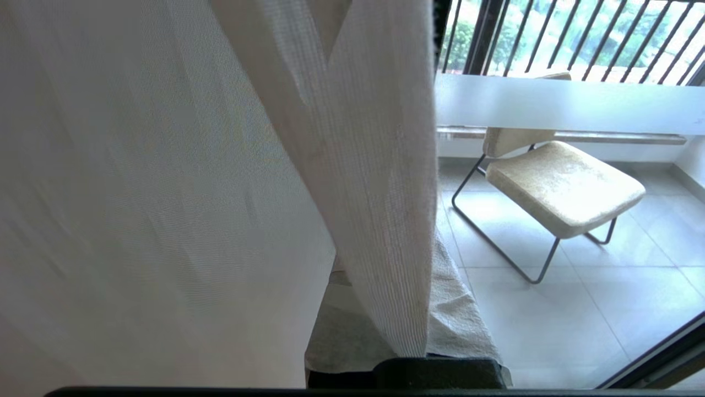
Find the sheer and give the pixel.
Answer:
[138,193]

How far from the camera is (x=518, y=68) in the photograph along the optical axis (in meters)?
1.984
